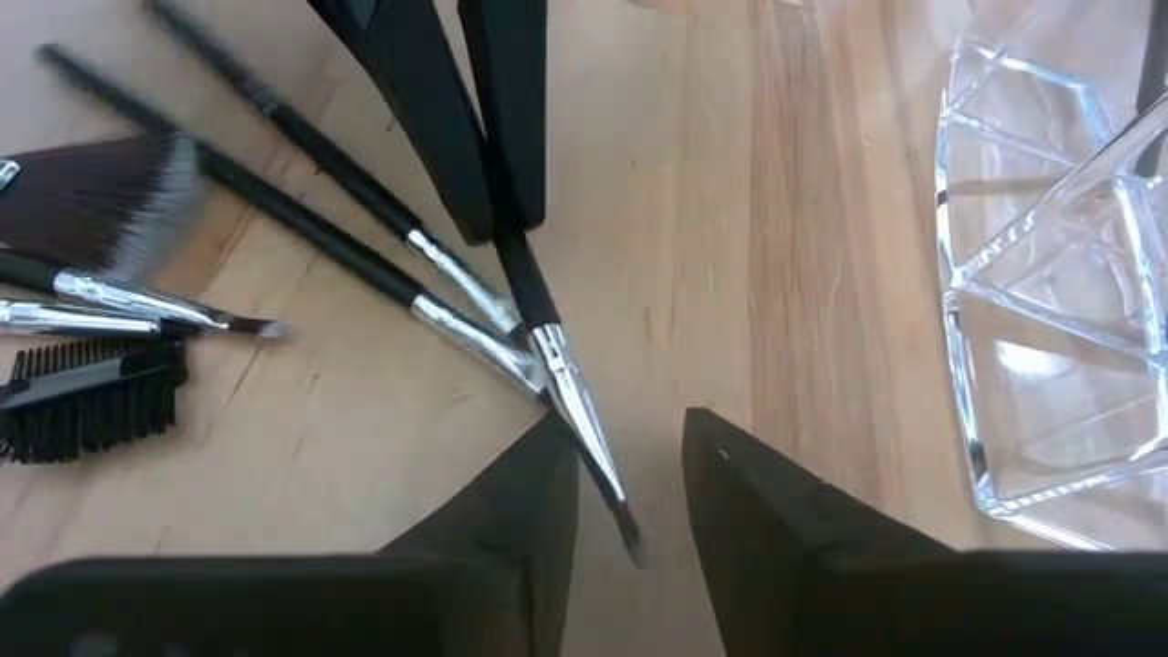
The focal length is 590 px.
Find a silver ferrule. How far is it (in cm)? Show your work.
Position in the image: (504, 356)
Edges: (416, 297), (544, 384)
Size in the image = √((544 - 416)² + (384 - 297)²) = 155 px
Actual size ≈ 2.9 cm
Distance from the camera = focal length · actual size / size in the image = 590 · 2.9 / 155 = 11.0 cm
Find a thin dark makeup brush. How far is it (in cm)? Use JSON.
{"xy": [192, 35], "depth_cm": 13.3}
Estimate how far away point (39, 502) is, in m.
0.089
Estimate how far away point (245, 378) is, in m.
0.102
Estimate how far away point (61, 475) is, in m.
0.090
